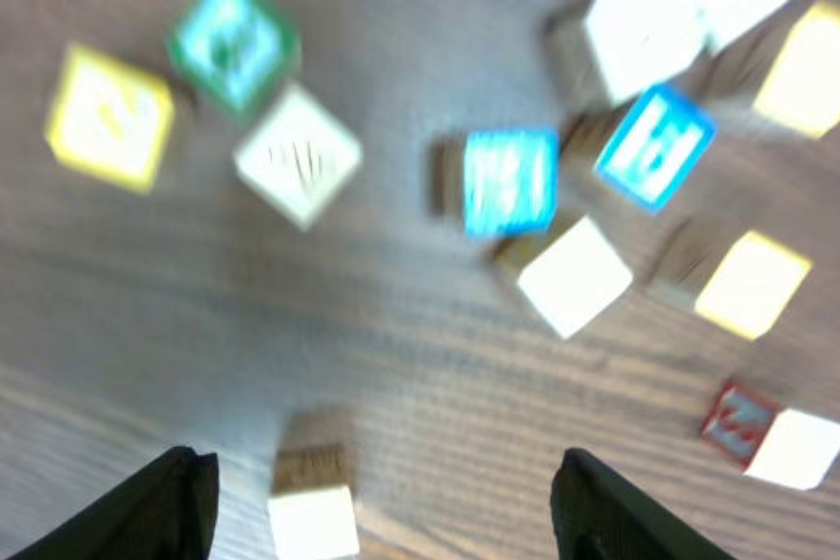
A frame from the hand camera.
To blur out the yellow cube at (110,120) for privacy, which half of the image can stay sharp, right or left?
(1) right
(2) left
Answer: 1
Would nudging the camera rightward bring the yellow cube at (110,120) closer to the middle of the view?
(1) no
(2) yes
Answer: 1
